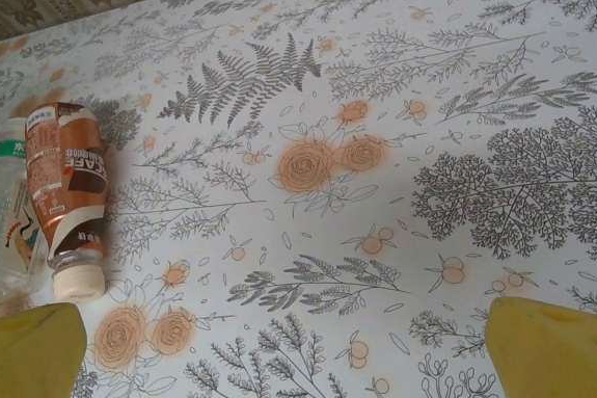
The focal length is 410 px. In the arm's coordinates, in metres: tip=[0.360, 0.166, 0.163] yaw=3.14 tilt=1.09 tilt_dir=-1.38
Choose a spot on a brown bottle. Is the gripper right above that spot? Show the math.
Brown bottle: at (68, 186)
Going straight down, the gripper lands at: (382, 391)
Error right in the image: about -0.201 m
Error up in the image: about 0.139 m
Image right, in the arm's axes = (cos(yaw), sin(yaw)) = (cos(3.14), sin(3.14)) = (-1.000, 0.002)
Image up, in the arm's axes = (-sin(yaw), cos(yaw)) = (-0.002, -1.000)
Move = error right * image right + error up * image up = -0.201 * (-1.000, 0.002) + 0.139 * (-0.002, -1.000) = (0.201, -0.139) m
Goal = tip + move = (0.360, 0.166) + (0.201, -0.139) = (0.561, 0.027) m
Length of the move = sqrt(0.201^2 + (-0.139)^2) = 0.244 m
Lined up (within 0.02 m)? 0.244 >= 0.02, so no
